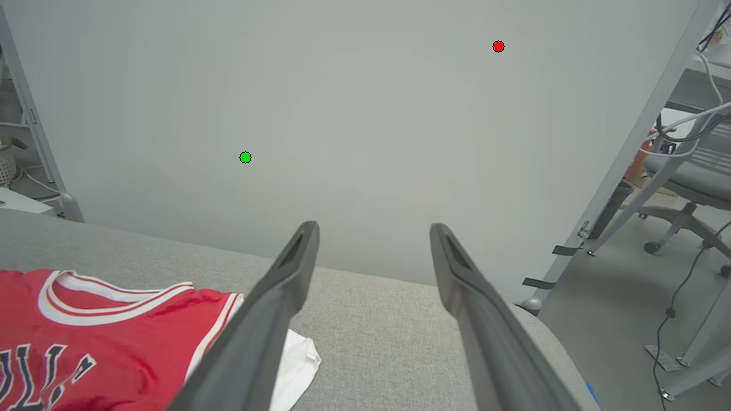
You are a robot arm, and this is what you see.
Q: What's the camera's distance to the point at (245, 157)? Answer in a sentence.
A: The range from the camera to the point at (245, 157) is 0.555m.
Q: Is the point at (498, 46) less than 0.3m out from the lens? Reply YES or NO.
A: NO.
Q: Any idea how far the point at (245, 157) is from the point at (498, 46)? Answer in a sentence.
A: The distance separating the point at (245, 157) and the point at (498, 46) is roughly 0.479m.
